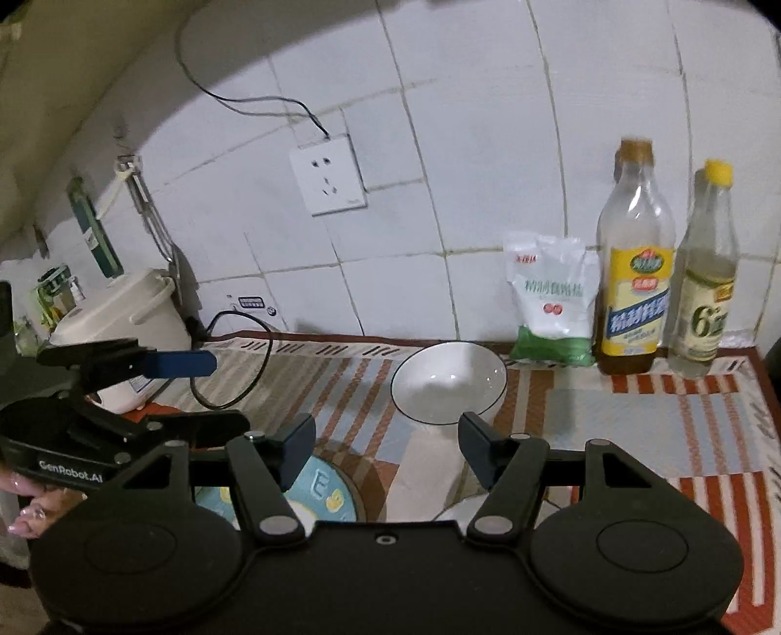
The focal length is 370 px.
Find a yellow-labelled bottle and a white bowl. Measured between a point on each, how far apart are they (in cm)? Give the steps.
Yellow-labelled bottle: pixel (635, 232), depth ≈ 27.1 cm
White bowl: pixel (445, 380), depth ≈ 40.2 cm
Difference across the image ≈ 22.1 cm
Depth difference = 40.2 − 27.1 = 13.1 cm
Total distance = √(difference across the image² + depth difference²) = √(22.1² + 13.1²) = 25.7 cm
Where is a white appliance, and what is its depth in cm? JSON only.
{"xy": [136, 307], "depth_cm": 53.4}
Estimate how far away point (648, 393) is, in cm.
32.8
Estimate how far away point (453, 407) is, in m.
0.38
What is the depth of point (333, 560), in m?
0.05
